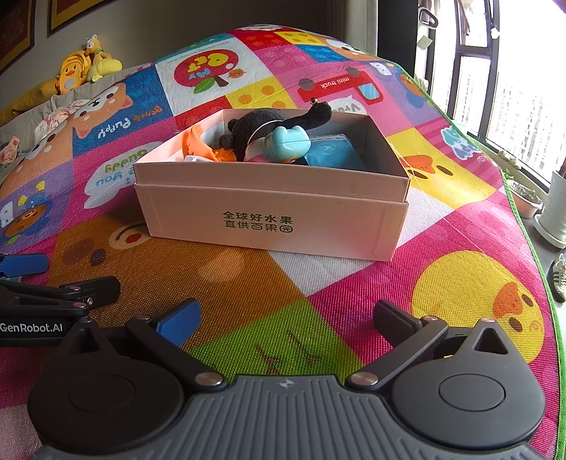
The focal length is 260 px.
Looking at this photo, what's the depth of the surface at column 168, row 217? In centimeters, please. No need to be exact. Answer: 19 cm
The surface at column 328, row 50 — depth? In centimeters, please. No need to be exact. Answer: 48 cm
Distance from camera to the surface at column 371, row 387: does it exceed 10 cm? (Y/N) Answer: N
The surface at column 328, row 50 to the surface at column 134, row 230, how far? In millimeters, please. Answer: 550 mm
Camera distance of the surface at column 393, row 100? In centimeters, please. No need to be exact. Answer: 43 cm
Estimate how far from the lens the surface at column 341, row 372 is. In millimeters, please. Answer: 124 mm
